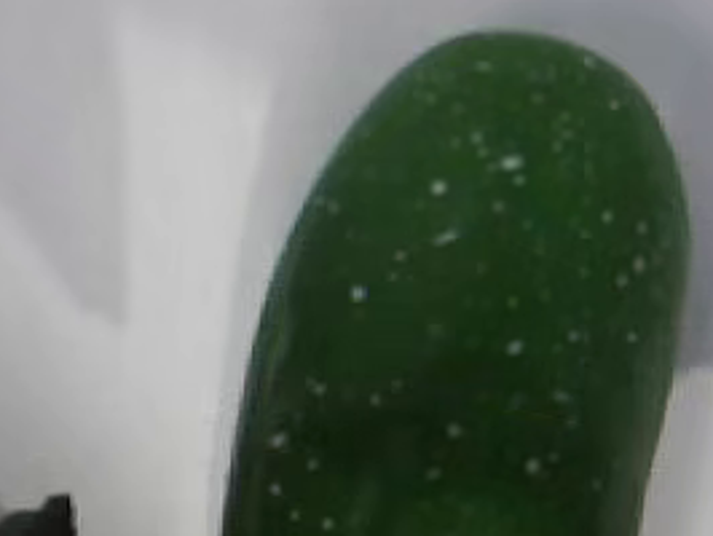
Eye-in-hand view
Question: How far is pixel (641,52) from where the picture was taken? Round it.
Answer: 0.15 m

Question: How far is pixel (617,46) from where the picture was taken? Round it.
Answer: 0.15 m

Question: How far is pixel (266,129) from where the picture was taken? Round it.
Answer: 0.15 m

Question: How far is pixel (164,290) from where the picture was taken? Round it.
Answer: 0.16 m

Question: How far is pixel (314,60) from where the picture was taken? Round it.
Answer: 0.15 m

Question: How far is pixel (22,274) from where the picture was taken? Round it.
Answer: 0.16 m

